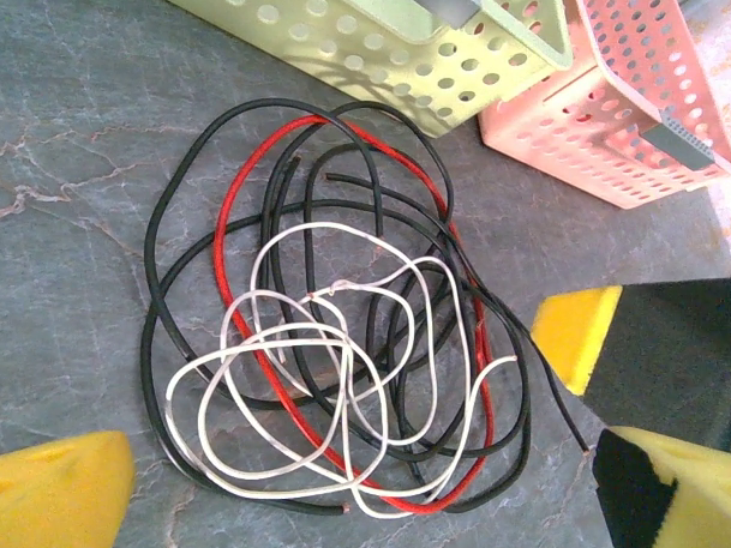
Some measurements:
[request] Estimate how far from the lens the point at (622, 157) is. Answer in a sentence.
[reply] I'd say 321 millimeters.
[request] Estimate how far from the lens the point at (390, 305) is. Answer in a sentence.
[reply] I'd say 216 millimeters.
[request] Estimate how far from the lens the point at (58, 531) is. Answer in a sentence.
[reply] I'd say 73 millimeters.
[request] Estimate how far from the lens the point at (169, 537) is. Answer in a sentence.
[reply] I'd say 135 millimeters.
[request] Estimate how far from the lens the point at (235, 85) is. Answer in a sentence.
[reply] I'd say 203 millimeters.
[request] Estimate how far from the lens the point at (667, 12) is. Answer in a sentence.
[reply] I'd say 417 millimeters.
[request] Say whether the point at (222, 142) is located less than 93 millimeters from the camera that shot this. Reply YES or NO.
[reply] NO
